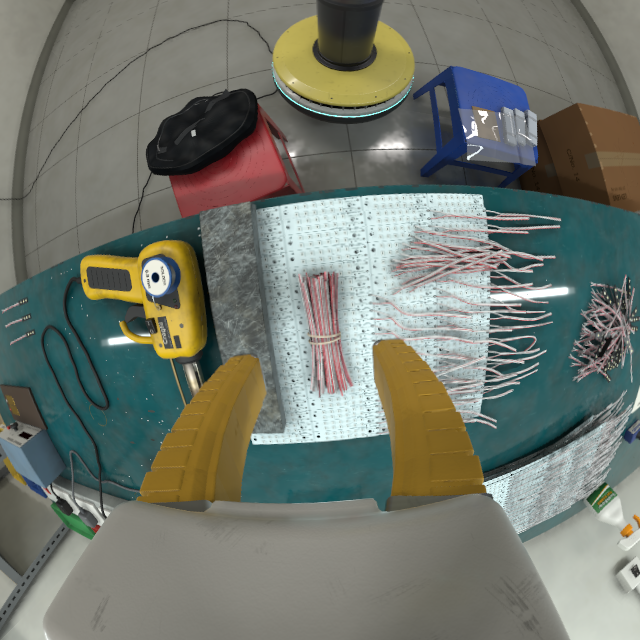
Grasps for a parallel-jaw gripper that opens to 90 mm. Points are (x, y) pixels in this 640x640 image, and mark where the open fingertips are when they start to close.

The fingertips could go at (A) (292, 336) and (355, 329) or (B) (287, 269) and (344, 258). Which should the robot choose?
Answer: A

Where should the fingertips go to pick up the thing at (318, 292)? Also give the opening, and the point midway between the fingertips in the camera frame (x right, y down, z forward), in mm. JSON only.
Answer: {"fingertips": [[296, 336], [351, 330]], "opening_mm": 52, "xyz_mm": [4, 13, 257]}

